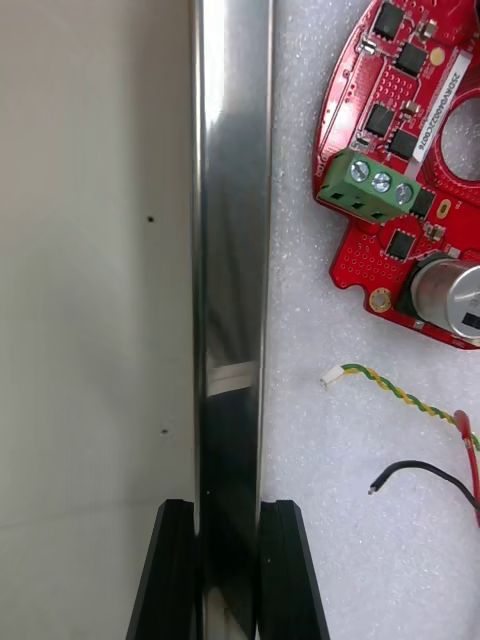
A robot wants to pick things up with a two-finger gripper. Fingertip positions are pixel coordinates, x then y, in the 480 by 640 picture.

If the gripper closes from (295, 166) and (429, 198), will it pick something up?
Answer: Yes

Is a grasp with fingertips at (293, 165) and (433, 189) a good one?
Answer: Yes

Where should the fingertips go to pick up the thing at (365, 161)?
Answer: [[335, 249], [394, 128]]

